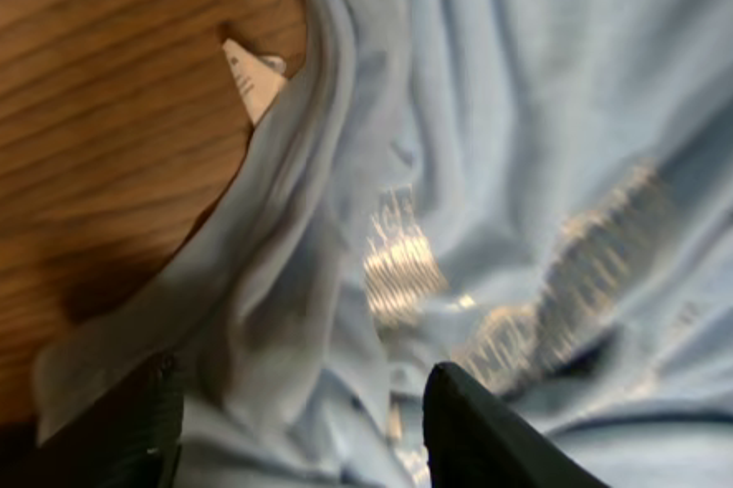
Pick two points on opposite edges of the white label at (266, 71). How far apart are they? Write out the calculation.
True size ~ 1.6 cm
Edge pixels: (235, 83), (285, 65)
Size in pixels = sqrt((285 - 235)**2 + (83 - 65)**2) = 53 px
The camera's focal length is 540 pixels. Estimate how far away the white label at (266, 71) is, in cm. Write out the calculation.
Depth = focal length * true size / size in pixels = 540 * 1.6 / 53 = 16.3 cm
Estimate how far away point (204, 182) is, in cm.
17.7
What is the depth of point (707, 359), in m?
0.24
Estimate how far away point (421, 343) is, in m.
0.21
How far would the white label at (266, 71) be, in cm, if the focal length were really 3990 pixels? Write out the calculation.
Depth = focal length * true size / size in pixels = 3990 * 1.6 / 53 = 120.5 cm
